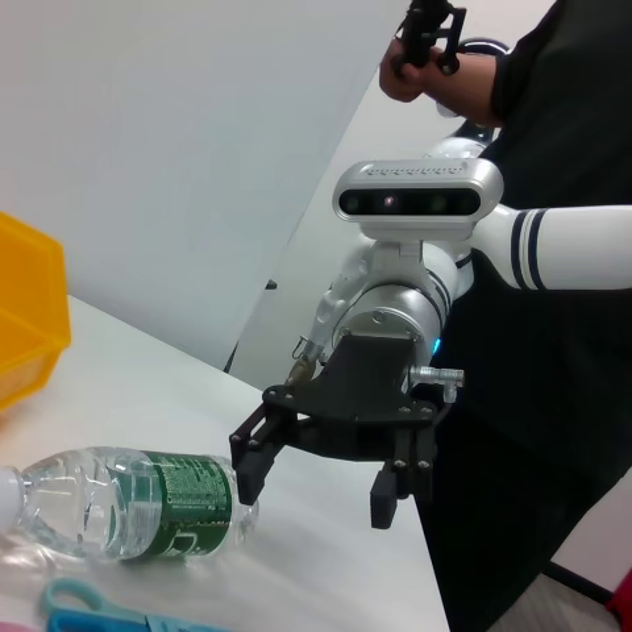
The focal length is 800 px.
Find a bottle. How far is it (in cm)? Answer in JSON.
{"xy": [100, 503], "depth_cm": 42.2}
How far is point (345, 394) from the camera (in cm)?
42.9
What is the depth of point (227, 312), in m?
0.901
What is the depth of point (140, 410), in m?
0.665
